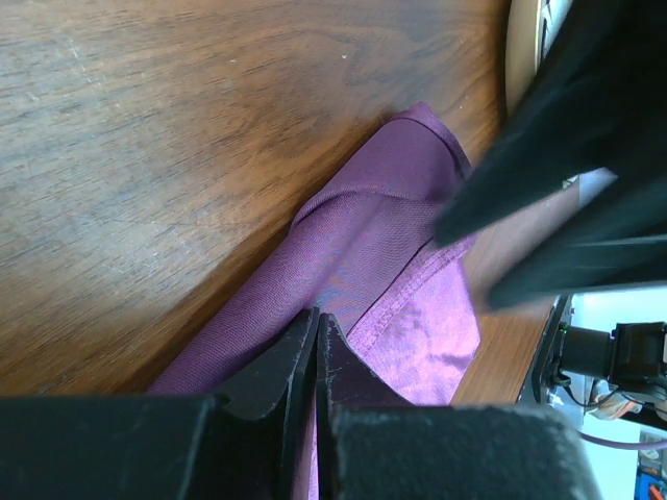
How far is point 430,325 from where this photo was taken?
0.763 feet

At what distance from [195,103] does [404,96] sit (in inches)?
4.61

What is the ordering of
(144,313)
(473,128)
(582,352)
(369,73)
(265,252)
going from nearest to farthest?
(144,313) < (265,252) < (369,73) < (473,128) < (582,352)

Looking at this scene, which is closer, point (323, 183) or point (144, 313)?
point (144, 313)

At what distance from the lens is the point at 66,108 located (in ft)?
0.287

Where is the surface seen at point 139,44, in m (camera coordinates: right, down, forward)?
(-0.049, -0.051, 0.098)

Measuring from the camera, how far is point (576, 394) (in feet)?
1.863

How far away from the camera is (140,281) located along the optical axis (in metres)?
0.104

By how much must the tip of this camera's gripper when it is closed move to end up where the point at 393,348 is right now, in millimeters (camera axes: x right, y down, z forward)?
(35, 23, 54)

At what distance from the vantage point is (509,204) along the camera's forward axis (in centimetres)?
15.7

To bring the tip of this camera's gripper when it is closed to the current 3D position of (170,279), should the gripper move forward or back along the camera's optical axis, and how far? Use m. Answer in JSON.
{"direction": "back", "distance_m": 0.037}

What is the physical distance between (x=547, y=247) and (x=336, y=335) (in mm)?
68

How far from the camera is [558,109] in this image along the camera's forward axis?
13.1cm

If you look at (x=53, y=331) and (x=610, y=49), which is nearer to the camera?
(x=53, y=331)

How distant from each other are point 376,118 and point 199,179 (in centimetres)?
9.5

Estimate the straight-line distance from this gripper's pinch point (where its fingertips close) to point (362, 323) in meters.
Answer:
0.030

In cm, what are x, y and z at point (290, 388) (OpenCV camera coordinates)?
(-1.0, 2.7, 8.1)

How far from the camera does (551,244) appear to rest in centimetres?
11.9

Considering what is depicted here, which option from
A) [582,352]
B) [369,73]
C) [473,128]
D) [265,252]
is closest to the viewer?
[265,252]

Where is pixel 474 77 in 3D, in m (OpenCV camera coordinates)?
(0.088, -0.115, 0.264)

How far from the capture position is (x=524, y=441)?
0.104 feet

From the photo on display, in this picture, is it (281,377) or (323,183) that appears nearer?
(281,377)

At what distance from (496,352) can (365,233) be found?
255 millimetres

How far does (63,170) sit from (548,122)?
0.460 feet

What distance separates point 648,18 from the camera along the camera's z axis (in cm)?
11.9

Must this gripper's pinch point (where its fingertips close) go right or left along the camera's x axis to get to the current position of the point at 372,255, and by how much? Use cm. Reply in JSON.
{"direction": "right", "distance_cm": 2.2}

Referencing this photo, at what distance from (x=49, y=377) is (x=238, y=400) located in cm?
5.0
